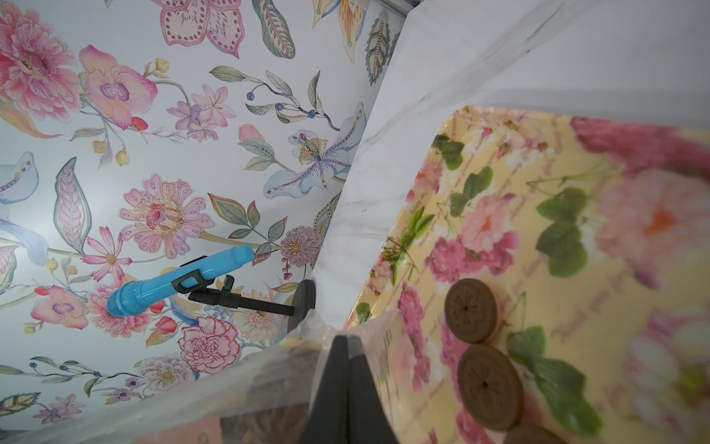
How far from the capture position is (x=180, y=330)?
21.19 inches

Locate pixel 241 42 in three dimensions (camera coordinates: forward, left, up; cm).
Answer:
(38.8, 16.5, 24.7)

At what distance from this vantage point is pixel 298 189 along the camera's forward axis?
0.486 m

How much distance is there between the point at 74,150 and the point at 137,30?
0.660 feet

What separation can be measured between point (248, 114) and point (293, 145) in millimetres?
87

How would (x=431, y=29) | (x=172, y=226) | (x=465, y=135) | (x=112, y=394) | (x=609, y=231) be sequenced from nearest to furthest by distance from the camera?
(x=609, y=231) < (x=465, y=135) < (x=431, y=29) < (x=172, y=226) < (x=112, y=394)

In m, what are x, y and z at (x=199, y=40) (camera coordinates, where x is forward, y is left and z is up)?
(0.375, 0.223, 0.243)

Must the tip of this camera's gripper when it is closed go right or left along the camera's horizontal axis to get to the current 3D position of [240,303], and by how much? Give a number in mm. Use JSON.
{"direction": "left", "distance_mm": 176}

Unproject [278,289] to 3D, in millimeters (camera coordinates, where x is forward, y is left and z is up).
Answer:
(554, 153, -160)

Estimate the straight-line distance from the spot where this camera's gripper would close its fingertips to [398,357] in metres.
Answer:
0.105

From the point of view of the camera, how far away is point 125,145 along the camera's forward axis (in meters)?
0.402

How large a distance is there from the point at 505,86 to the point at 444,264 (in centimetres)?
11.3

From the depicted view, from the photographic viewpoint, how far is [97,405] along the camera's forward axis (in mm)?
555

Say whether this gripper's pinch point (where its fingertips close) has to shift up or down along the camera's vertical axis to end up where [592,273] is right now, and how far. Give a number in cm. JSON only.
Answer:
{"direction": "up", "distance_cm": 2.9}

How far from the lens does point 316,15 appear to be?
396 mm

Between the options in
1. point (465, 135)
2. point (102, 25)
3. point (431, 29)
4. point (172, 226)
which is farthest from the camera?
point (172, 226)

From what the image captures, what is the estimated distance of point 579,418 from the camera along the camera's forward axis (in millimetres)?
86

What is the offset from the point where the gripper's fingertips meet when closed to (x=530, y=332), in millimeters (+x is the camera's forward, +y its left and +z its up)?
(11, -78, 3)

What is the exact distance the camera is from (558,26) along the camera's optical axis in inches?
5.30

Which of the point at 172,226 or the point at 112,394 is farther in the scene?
the point at 112,394

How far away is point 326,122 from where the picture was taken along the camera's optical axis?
453mm

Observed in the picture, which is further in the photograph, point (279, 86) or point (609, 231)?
point (279, 86)

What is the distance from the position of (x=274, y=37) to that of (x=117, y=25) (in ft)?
0.705

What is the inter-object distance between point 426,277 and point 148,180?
479mm

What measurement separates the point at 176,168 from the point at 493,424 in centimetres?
50.6

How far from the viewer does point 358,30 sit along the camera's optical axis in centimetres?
41.5

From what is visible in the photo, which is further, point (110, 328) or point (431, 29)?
point (110, 328)
